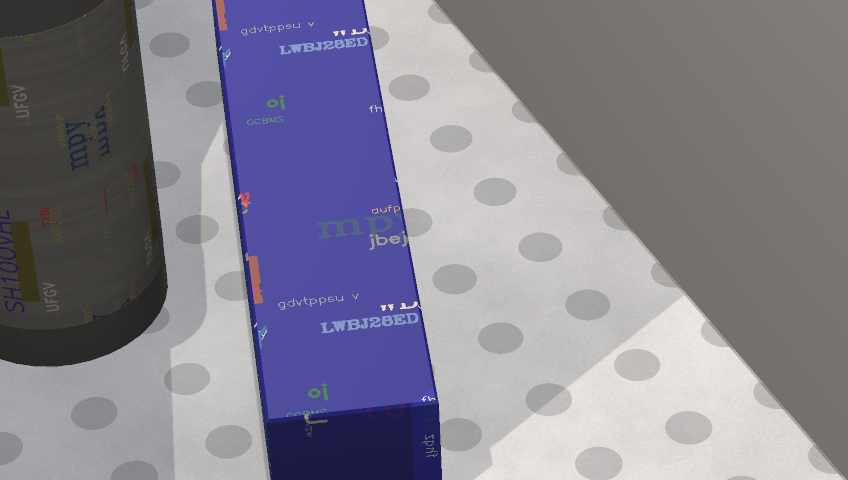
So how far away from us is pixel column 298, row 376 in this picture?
859 mm
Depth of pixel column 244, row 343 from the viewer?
927 mm
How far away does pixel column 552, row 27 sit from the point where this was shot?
1620 mm
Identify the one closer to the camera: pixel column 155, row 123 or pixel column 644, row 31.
pixel column 155, row 123
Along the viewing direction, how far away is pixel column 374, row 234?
901 mm
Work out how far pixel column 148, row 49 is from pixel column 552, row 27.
609 mm
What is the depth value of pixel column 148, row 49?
1033 mm
